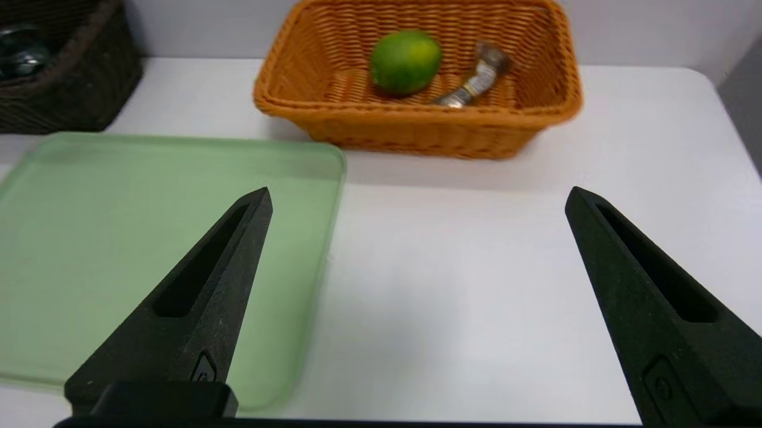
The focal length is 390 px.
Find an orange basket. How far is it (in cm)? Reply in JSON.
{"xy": [316, 91], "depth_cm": 44.9}
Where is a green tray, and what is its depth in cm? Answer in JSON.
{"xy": [115, 200], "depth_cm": 41.0}
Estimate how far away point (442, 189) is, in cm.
39.0
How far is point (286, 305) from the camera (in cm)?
33.0
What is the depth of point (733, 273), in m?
0.32
